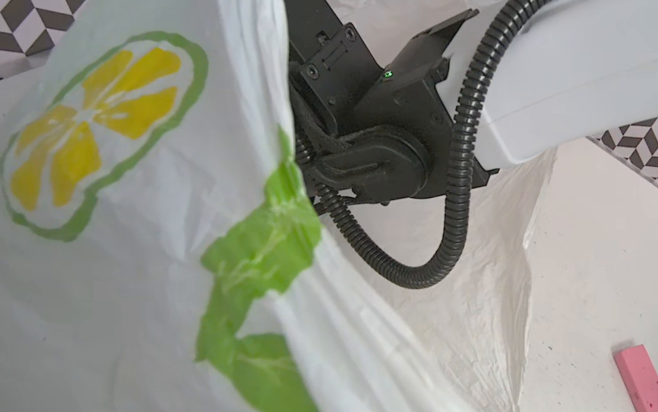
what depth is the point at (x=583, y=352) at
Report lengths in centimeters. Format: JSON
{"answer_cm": 35.4}

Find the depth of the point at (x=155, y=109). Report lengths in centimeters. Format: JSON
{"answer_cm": 12.4}

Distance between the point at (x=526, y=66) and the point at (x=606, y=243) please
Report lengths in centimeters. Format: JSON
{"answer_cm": 36.2}

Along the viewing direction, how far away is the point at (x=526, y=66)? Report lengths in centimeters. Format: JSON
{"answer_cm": 15.3}

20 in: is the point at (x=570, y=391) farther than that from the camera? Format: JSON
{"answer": false}

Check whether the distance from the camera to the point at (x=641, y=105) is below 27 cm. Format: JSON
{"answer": true}

